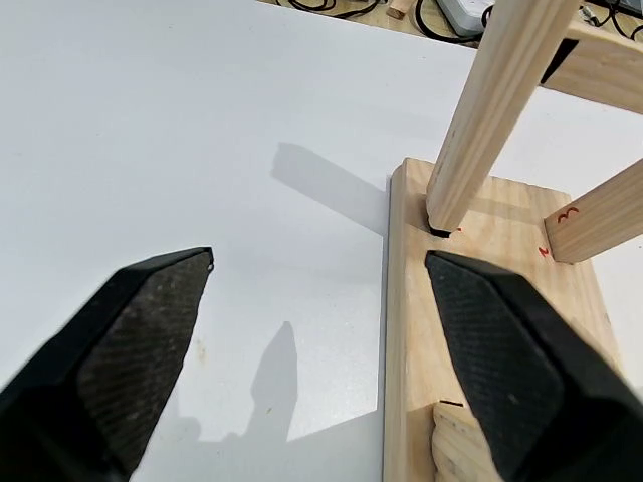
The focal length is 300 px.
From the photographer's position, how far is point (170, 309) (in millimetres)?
75

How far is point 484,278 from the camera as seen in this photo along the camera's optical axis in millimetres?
69

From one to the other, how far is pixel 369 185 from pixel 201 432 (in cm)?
21.9

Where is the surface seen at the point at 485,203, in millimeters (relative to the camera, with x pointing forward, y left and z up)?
(240, -131, 36)

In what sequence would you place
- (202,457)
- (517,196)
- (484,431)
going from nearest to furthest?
(484,431) < (202,457) < (517,196)

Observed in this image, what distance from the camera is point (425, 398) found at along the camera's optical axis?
0.167m

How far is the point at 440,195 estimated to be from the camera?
0.193 m

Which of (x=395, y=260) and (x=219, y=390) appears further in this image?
(x=395, y=260)

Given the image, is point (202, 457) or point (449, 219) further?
point (449, 219)

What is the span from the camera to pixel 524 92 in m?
0.133

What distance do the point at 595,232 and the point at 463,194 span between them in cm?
11.0

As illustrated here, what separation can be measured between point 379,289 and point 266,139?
173 mm

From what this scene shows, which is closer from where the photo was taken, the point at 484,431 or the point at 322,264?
the point at 484,431

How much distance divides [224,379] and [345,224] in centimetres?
14.1

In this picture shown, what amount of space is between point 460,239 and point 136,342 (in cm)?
21.2

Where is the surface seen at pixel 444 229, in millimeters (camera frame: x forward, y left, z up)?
(211, -87, 14)

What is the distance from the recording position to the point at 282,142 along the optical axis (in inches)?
11.26

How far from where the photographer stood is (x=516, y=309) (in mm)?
60

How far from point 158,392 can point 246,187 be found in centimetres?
20.4

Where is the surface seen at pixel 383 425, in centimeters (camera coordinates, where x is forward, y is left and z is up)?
(18.0, -3.8, -10.4)

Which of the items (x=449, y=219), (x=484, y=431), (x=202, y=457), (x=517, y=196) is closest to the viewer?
(x=484, y=431)

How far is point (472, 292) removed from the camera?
73 millimetres

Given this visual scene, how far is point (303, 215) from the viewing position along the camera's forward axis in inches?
9.77
